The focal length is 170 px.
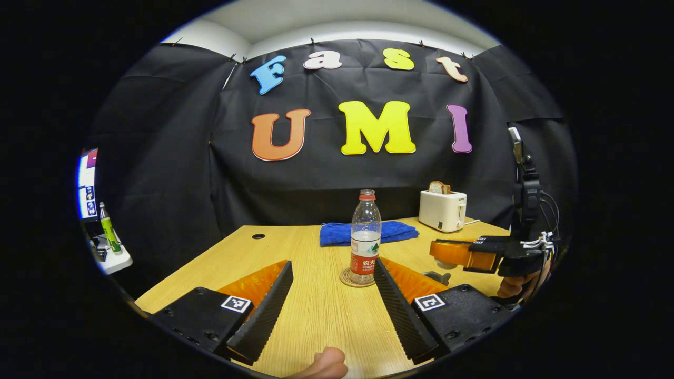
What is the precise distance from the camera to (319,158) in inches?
26.98

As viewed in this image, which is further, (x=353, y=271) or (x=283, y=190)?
(x=283, y=190)

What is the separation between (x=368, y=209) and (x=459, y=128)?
2.532ft

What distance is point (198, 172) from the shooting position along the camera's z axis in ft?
1.956

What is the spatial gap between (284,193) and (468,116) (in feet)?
3.486

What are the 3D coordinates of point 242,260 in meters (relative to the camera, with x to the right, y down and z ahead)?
(-0.265, 0.216, 0.392)

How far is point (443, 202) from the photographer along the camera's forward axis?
0.515 m

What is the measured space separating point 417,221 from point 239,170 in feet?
2.811

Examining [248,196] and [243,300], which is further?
[248,196]

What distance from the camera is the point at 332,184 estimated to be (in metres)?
0.688

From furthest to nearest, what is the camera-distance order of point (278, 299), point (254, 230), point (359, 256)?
point (254, 230) → point (359, 256) → point (278, 299)

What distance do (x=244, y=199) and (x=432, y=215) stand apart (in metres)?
0.833

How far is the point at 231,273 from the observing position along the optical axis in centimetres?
31.7

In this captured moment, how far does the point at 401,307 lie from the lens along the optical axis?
0.228 feet

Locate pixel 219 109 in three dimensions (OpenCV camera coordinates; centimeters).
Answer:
(-63.8, -52.4, 65.4)

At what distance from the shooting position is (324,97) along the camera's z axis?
26.39 inches

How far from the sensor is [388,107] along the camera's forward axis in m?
0.657
